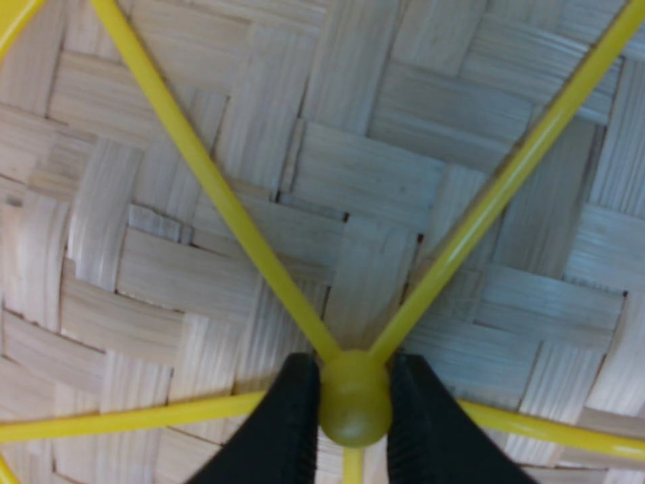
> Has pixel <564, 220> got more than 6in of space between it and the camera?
no
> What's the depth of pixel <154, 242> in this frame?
roughly 12.4cm
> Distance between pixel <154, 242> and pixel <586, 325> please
roughly 8.9cm
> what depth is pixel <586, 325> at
roughly 12.1cm
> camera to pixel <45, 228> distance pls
roughly 12.9cm
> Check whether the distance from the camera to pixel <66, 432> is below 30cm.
yes
